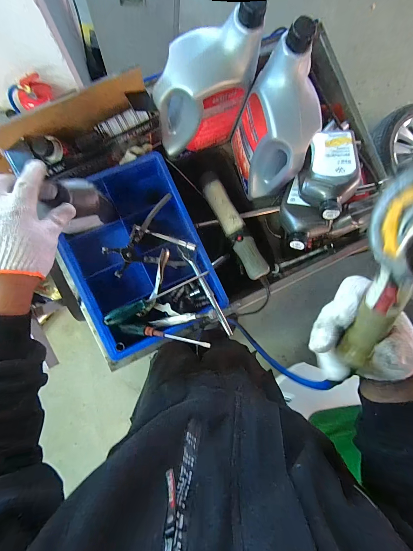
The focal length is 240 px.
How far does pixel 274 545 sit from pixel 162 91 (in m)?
0.632

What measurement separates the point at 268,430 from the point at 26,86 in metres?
1.432

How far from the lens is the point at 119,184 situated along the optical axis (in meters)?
0.529

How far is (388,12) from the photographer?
1442 mm

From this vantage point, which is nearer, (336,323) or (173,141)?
(336,323)

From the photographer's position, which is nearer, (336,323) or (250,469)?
(336,323)

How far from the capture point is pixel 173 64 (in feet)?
1.434

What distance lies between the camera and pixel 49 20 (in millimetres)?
854

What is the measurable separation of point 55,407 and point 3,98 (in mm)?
1589

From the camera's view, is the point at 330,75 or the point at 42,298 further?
the point at 330,75

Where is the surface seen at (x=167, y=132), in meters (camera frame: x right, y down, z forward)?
(-0.092, -0.338, 0.570)

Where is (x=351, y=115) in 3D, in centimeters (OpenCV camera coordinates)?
(37.4, -41.2, 62.3)

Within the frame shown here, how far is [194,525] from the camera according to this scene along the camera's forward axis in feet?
0.631

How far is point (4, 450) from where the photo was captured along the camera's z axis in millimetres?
276

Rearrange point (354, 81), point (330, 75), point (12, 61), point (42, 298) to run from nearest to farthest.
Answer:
point (42, 298)
point (330, 75)
point (12, 61)
point (354, 81)

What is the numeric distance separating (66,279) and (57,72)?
1.043 meters

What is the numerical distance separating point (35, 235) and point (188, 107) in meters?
0.399

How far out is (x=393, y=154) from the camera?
4.765ft

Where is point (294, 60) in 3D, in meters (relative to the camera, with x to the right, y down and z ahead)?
(0.151, -0.369, 0.414)

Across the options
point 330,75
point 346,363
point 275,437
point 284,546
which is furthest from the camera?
point 330,75

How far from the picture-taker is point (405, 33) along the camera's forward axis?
4.954ft

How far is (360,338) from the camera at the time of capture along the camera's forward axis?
0.719ft

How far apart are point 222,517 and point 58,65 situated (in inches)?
57.34
